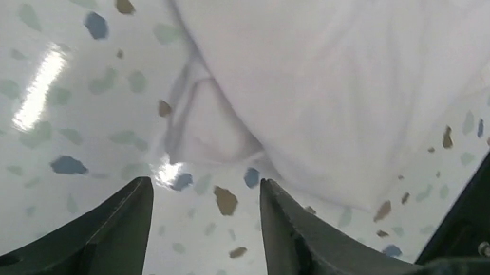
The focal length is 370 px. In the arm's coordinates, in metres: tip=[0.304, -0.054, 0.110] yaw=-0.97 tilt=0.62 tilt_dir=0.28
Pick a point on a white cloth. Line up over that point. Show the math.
White cloth: pixel (343, 14)
Where the gripper would land: (177, 123)
Error right in the picture ≈ 0.116 m
Error up in the picture ≈ 0.071 m
Picture right, in the arm's axes = (cos(yaw), sin(yaw)) = (cos(-0.97), sin(-0.97)) = (0.565, -0.825)
Picture up, in the arm's axes = (-sin(yaw), cos(yaw)) = (0.825, 0.565)
Move = error right · picture right + error up · picture up = 0.116 · (0.565, -0.825) + 0.071 · (0.825, 0.565) = (0.124, -0.056) m
New position = tip + move = (0.304, -0.054) + (0.124, -0.056) = (0.428, -0.110) m
Length of the move = √(0.124² + (-0.056)²) = 0.136 m
Lined up to begin with (within 0.02 m)? 0.136 ≥ 0.02, so no
